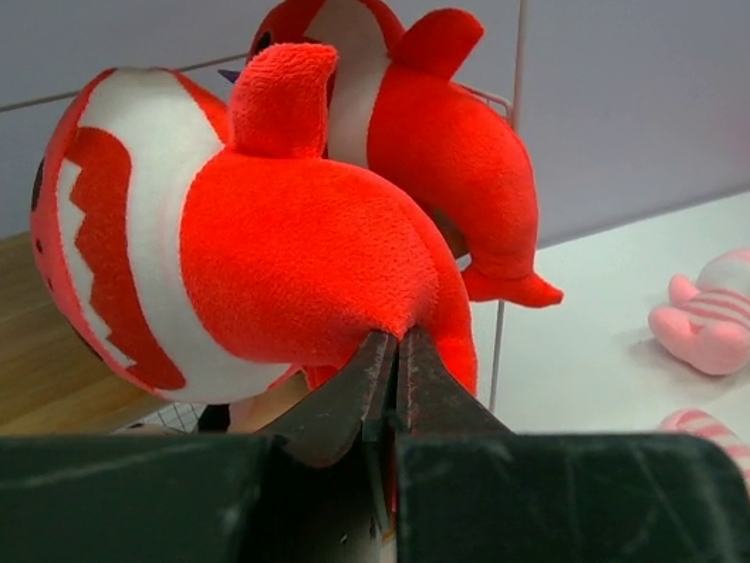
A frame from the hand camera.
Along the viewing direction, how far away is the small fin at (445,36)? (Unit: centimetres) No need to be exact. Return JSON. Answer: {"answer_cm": 26}
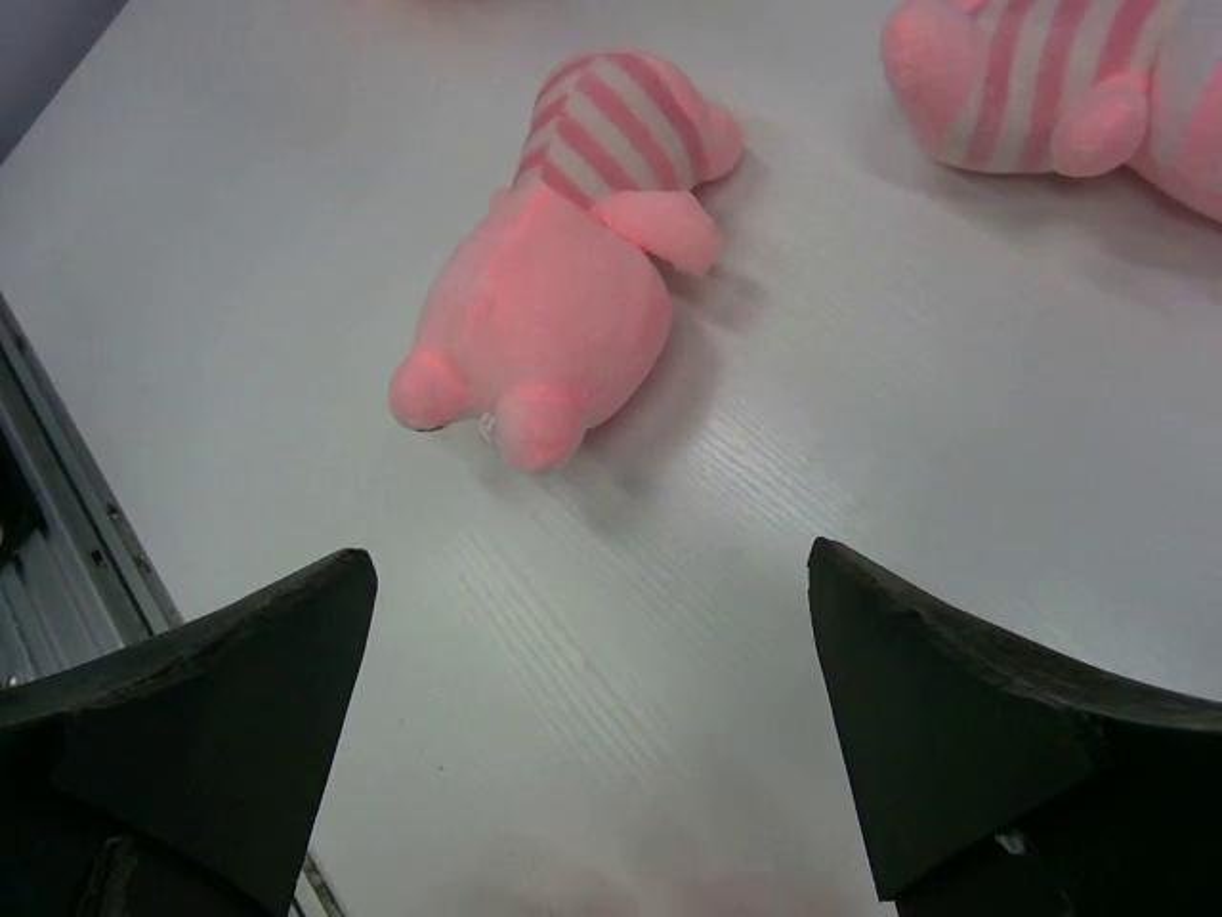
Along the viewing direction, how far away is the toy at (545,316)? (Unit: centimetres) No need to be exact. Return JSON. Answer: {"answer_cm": 30}
